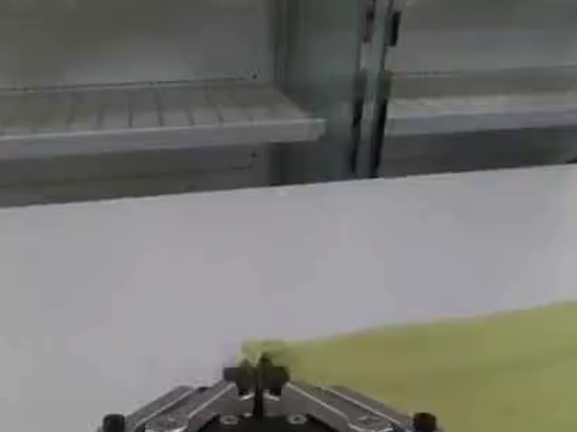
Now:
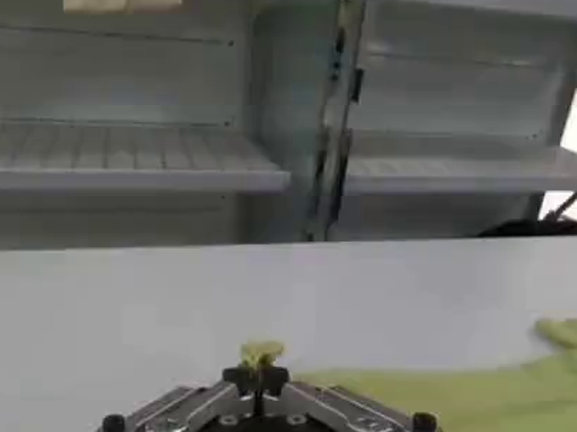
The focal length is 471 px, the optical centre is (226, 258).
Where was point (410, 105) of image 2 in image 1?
[451, 42]
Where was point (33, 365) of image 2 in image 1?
[61, 317]
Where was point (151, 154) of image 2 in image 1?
[177, 112]
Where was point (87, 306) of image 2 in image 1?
[116, 255]
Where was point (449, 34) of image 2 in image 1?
out of view
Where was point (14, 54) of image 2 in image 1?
[32, 20]
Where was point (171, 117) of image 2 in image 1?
[196, 74]
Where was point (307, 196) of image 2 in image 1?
[345, 143]
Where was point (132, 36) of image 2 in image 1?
out of view
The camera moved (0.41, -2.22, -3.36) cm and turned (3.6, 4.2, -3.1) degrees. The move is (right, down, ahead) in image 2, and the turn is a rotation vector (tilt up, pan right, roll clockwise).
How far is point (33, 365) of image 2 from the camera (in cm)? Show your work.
Match in image 1: (61, 317)
Lens distortion: small
With the camera's turn undone = (61, 317) rotated by (-3.6, -4.2, 3.1) degrees = (15, 339)
Shift in y = 339 − 365 = -26 px
Pixels from centre = 339 − 258 = 81 px
Depth = (focal length × move down − pixels from centre × move ahead) / shift = (471 × (-2.22) − 81 × (-3.36)) / (-26) = (-1045.62 − (-272.16)) / (-26) = -773.46 / (-26) = 29.7 cm
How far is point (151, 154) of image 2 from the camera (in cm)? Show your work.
Match in image 1: (177, 112)
Lens distortion: small
With the camera's turn undone = (177, 112) rotated by (-3.6, -4.2, 3.1) degrees = (150, 139)
Shift in y = 139 − 154 = -15 px
Pixels from centre = 139 − 258 = -119 px
Depth = (focal length × move down − pixels from centre × move ahead) / shift = (471 × (-2.22) − (-119) × (-3.36)) / (-15) = (-1045.62 − 399.84) / (-15) = -1445.46 / (-15) = 96.4 cm
